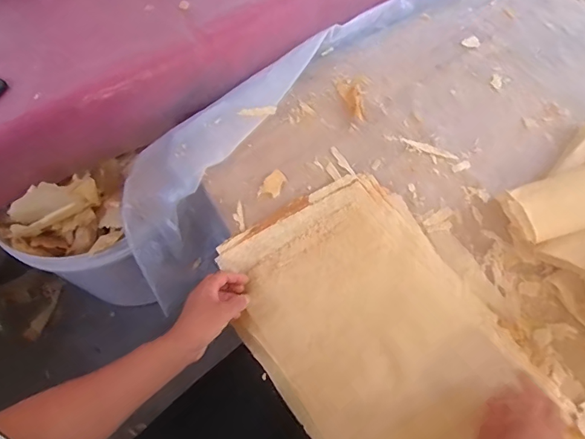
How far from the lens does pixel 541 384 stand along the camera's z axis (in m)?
0.56

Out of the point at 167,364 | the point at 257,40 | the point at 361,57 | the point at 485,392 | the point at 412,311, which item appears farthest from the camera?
the point at 361,57

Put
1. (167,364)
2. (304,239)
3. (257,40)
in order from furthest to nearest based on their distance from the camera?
(257,40), (304,239), (167,364)

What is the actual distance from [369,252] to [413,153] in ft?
0.70

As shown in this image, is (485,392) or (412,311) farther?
(412,311)

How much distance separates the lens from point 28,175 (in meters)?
0.73

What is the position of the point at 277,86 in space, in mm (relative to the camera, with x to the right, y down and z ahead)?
(-29, -242, 792)

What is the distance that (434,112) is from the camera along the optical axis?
2.636ft

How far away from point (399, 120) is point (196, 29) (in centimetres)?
39.2

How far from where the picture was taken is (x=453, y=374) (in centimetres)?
57.9

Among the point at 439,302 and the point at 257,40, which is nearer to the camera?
the point at 439,302

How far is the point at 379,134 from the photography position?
30.63 inches

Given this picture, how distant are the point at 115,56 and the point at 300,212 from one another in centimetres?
41.4

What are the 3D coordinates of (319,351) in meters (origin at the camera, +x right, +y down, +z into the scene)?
(0.037, 0.183, 0.607)

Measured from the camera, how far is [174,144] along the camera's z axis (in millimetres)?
758

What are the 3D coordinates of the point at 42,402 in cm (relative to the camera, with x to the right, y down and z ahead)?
(-25.7, 18.8, 42.8)

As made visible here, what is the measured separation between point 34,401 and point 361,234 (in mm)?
477

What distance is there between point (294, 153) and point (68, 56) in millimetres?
418

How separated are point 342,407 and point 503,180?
435mm

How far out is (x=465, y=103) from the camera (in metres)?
0.81

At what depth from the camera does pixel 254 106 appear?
77.9 cm

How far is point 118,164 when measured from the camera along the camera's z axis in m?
0.93

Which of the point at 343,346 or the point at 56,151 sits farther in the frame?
the point at 56,151
